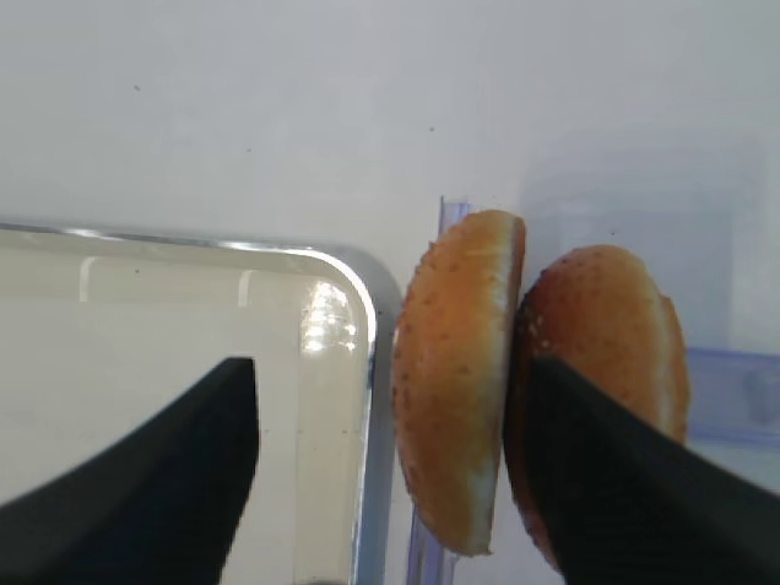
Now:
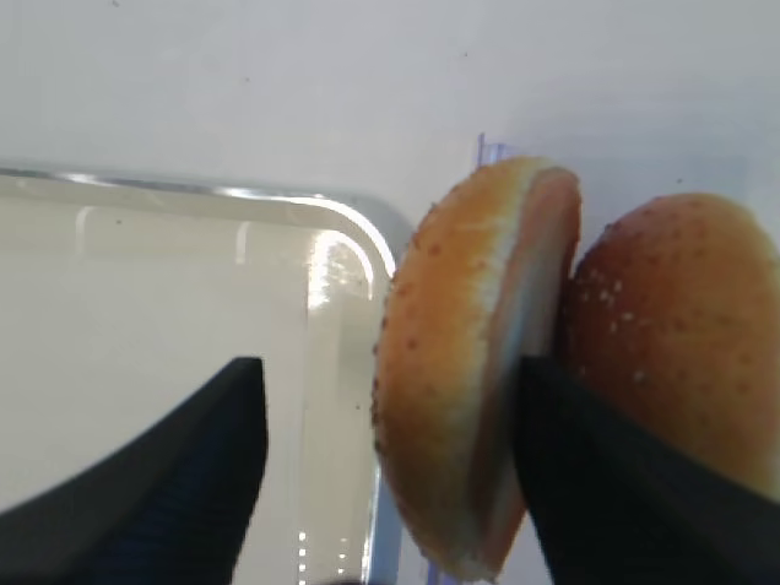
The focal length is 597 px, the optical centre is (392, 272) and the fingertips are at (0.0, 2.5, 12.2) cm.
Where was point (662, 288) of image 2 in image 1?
[568, 320]
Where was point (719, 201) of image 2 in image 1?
[616, 252]
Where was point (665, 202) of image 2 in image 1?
[579, 253]
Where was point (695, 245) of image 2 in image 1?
[592, 287]
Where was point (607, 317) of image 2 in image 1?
[532, 344]
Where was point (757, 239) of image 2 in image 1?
[640, 282]
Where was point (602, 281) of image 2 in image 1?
[530, 316]
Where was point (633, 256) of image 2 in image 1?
[550, 296]
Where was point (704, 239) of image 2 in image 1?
[599, 282]
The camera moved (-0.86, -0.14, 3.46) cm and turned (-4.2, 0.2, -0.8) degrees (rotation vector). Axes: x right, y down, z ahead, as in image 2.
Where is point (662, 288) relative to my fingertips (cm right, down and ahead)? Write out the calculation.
In image 1: (568, 320)
Lens distortion: small
With the camera's turn undone = (568, 320) rotated by (4.2, -0.2, 0.8) degrees = (565, 279)
Disparity in x = 565 - 662 = -97 px
Pixels from centre = 565 - 392 = 173 px
Depth = (focal length × move right - pixels from centre × move ahead) / disparity = (597 × (-0.86) - 173 × 3.46) / (-97) = (-513.42 - 598.58) / (-97) = -1112 / (-97) = 11.5 cm
Right of the camera = (x - centre x) × depth / focal length = (662 - 392) × 11.5 / 597 = 5.2 cm
Down from the camera = (y - centre y) × depth / focal length = (288 - 272) × 11.5 / 597 = 0.3 cm
From the fingertips = (right, down, depth) - fingertips = (5.2, 0.3, 11.5) - (0.0, 2.5, 12.2) = (5.2, -2.2, -0.7) cm
Would closing now pinch that exact spot? no
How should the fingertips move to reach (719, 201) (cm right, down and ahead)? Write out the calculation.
In image 1: (616, 252)
Lens distortion: small
With the camera's turn undone = (616, 252) rotated by (4.2, -0.2, 0.8) degrees = (615, 211)
Disparity in x = 615 - 719 = -104 px
Pixels from centre = 615 - 392 = 223 px
Depth = (focal length × move right - pixels from centre × move ahead) / disparity = (597 × (-0.86) - 223 × 3.46) / (-104) = (-513.42 - 771.58) / (-104) = -1285 / (-104) = 12.4 cm
Right of the camera = (x - centre x) × depth / focal length = (719 - 392) × 12.4 / 597 = 6.8 cm
Down from the camera = (y - centre y) × depth / focal length = (201 - 272) × 12.4 / 597 = -1.5 cm
From the fingertips = (right, down, depth) - fingertips = (6.8, -1.5, 12.4) - (0.0, 2.5, 12.2) = (6.8, -4.0, 0.2) cm
Would closing now pinch that exact spot? no
